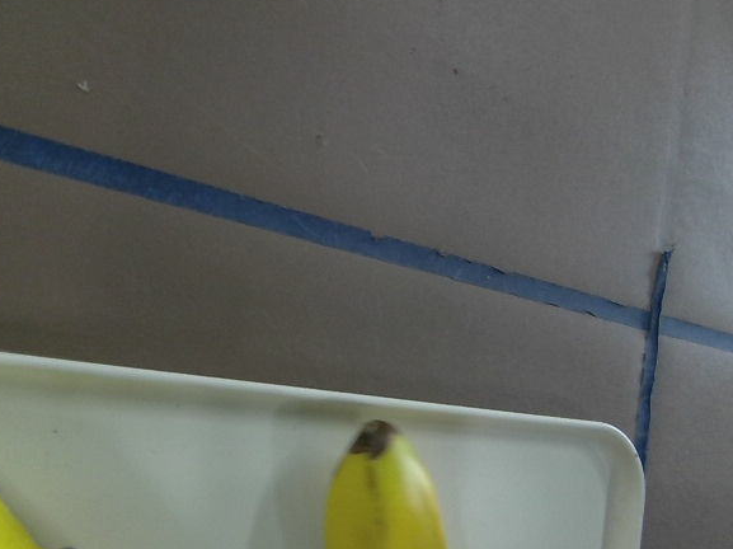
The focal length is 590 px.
In this image, the depth of the point at (618, 55) is roughly 30 cm.
The point at (339, 474) lies at a distance from the point at (395, 303) of about 7 cm.
In the real scene, the point at (71, 176) and the point at (572, 342) are separated by 22 cm, point to point.
The distance separating the point at (116, 167) and the point at (618, 55) is roughly 24 cm.
The point at (339, 474) and the point at (395, 303) differ in depth, and the closer of them is the point at (339, 474).
